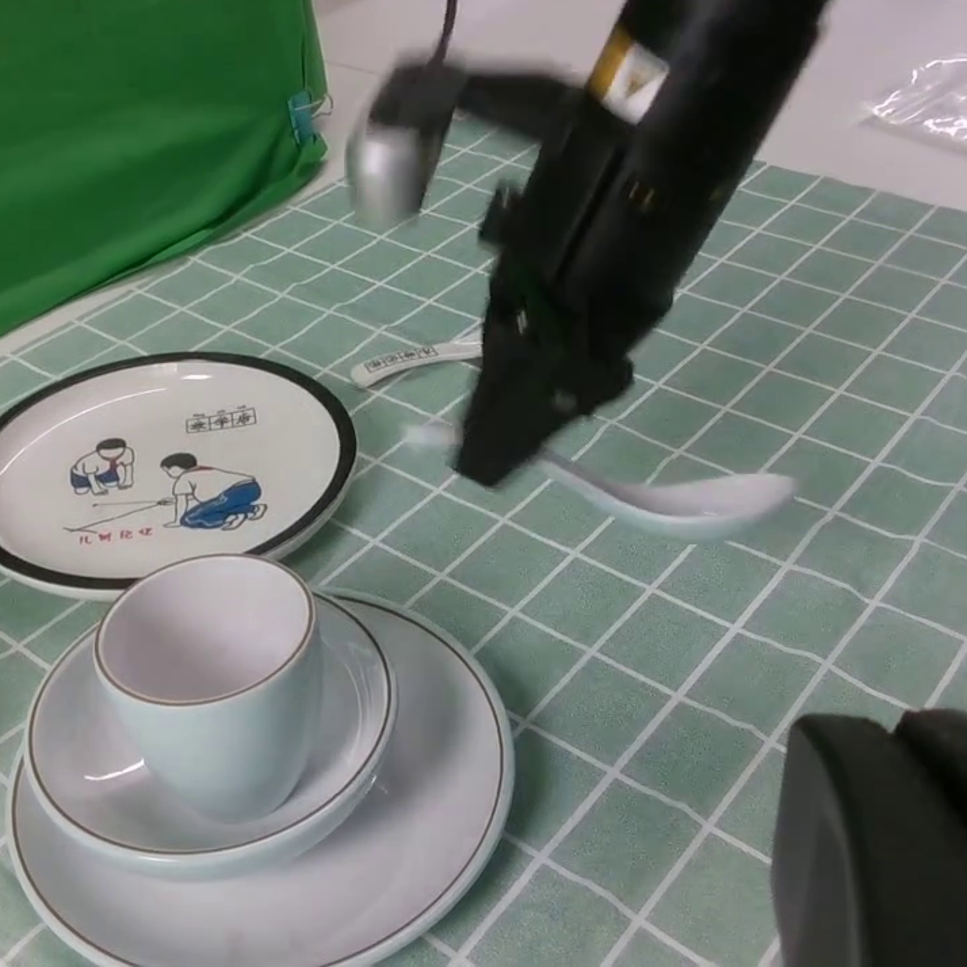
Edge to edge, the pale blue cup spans 0.068 metres.
